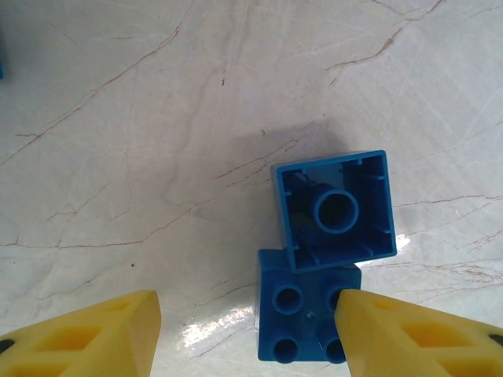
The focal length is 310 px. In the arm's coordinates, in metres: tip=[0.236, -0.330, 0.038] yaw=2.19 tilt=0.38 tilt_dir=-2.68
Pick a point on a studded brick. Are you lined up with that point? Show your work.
Studded brick: at (302, 318)
Spot straight below the gripper: (245, 279)
Gap right in the picture ≈ 0.017 m
Gap up in the picture ≈ -0.007 m
Picture right, in the arm's axes = (cos(yaw), sin(yaw)) = (cos(2.19), sin(2.19)) = (-0.580, 0.814)
Picture up, in the arm's axes = (-sin(yaw), cos(yaw)) = (-0.814, -0.580)
Move = gap right × picture right + gap up × picture up = 0.017 × (-0.580, 0.814) + (-0.007) × (-0.814, -0.580) = (-0.004, 0.018) m
New position = tip + move = (0.236, -0.330) + (-0.004, 0.018) = (0.232, -0.312) m
Distance to move = √((-0.004)² + 0.018²) = 0.018 m
Lined up (within 0.02 m)? 0.018 < 0.02, so yes
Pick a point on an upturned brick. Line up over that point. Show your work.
Upturned brick: at (335, 206)
Spot straight below the gripper: (245, 279)
Gap right in the picture ≈ 0.027 m
Gap up in the picture ≈ 0.029 m
Picture right, in the arm's axes = (cos(yaw), sin(yaw)) = (cos(2.19), sin(2.19)) = (-0.580, 0.814)
Picture up, in the arm's axes = (-sin(yaw), cos(yaw)) = (-0.814, -0.580)
Move = gap right × picture right + gap up × picture up = 0.027 × (-0.580, 0.814) + 0.029 × (-0.814, -0.580) = (-0.039, 0.005) m
New position = tip + move = (0.236, -0.330) + (-0.039, 0.005) = (0.197, -0.325) m
Distance to move = √((-0.039)² + 0.005²) = 0.039 m
Lined up to begin with (within 0.02 m)? 0.039 ≥ 0.02, so no
